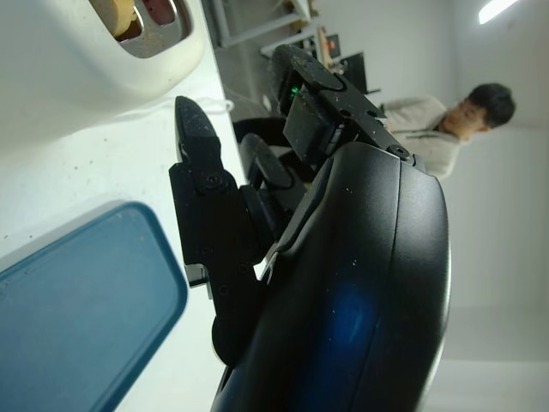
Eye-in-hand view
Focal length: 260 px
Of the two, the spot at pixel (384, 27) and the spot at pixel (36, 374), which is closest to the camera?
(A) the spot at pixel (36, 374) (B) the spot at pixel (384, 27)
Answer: (A) the spot at pixel (36, 374)
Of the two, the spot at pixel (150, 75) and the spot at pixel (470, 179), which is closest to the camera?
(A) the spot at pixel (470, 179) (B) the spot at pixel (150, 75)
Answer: (B) the spot at pixel (150, 75)
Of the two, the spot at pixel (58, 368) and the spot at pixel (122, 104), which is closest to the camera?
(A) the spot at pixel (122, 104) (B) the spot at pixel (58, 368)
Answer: (A) the spot at pixel (122, 104)
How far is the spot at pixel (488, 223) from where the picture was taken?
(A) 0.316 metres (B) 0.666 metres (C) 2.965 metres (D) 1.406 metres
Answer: (C) 2.965 metres
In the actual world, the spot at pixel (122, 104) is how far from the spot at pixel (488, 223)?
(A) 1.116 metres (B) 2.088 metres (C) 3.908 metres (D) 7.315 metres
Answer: (C) 3.908 metres
